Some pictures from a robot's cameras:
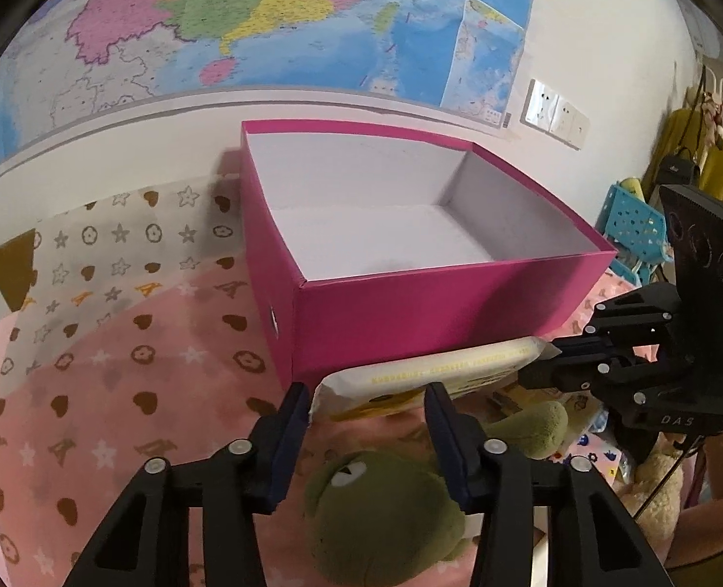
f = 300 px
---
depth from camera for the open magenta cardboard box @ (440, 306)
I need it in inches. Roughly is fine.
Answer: ~5 inches
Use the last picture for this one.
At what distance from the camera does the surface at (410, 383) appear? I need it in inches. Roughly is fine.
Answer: ~4 inches
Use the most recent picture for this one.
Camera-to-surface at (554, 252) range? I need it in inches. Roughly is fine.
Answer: ~11 inches
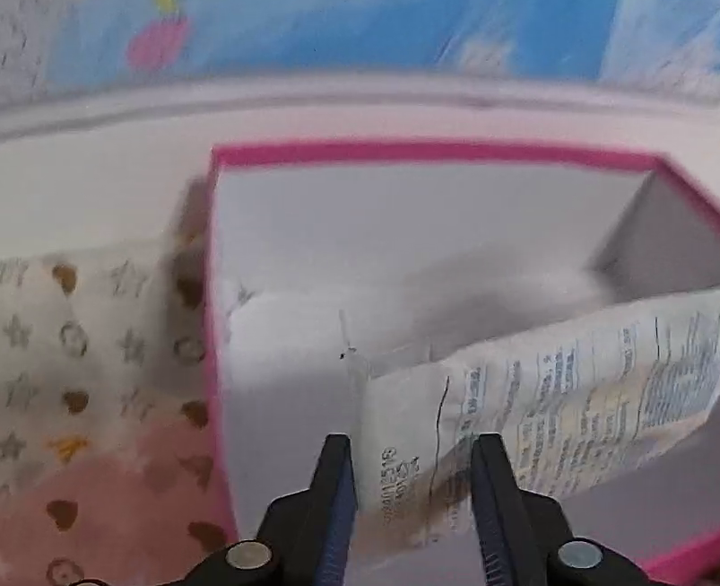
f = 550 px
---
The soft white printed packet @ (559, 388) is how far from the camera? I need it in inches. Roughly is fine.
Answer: ~5 inches
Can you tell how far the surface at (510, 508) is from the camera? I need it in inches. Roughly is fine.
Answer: ~3 inches
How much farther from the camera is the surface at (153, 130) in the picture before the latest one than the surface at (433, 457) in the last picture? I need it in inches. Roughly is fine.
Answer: 4 inches
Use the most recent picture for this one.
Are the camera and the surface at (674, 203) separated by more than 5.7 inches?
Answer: yes
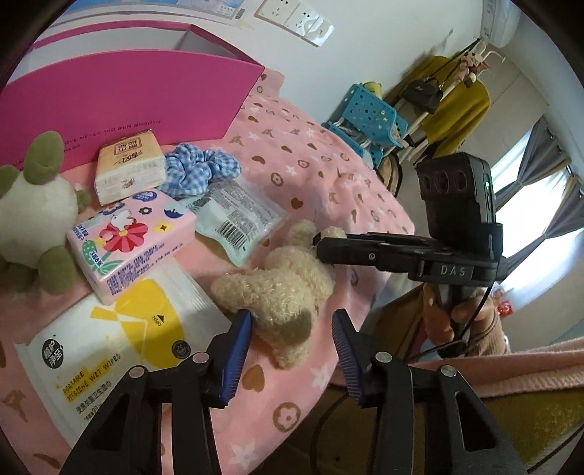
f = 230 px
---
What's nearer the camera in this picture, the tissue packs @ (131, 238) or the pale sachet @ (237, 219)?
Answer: the tissue packs
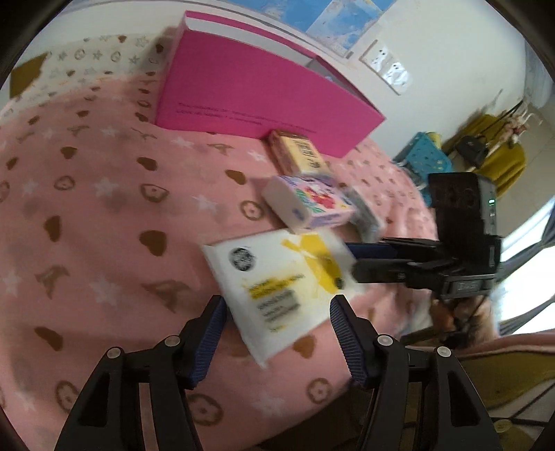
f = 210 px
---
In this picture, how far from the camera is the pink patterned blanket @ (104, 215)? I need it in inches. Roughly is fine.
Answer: ~4 inches
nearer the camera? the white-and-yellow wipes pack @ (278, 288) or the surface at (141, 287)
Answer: the surface at (141, 287)
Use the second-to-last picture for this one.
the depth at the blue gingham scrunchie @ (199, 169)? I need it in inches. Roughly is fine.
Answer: ~6 inches
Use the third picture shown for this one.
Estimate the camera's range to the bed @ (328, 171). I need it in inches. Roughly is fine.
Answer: ~13 inches
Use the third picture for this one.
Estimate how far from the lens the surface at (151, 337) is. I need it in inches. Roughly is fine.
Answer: ~4 inches
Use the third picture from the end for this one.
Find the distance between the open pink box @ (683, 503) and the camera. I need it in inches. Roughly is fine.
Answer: ~9 inches
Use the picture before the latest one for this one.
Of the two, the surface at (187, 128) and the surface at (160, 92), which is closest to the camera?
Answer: the surface at (160, 92)
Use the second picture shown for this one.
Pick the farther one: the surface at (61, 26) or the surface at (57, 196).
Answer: the surface at (57, 196)
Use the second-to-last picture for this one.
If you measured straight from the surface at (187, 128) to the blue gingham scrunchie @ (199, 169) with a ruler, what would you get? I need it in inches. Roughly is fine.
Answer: ~3 inches
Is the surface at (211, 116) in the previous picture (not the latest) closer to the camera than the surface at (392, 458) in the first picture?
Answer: no
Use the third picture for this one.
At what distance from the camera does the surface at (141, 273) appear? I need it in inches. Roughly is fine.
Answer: ~4 inches
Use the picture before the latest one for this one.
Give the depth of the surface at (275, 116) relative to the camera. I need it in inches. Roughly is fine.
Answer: ~14 inches
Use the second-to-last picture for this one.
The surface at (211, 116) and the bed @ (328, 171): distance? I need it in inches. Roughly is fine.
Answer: ~8 inches
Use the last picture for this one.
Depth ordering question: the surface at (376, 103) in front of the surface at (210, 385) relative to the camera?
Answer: no
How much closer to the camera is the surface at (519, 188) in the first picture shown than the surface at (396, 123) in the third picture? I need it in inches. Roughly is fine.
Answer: 23 inches
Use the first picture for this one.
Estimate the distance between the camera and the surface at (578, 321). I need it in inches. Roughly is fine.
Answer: ~11 inches
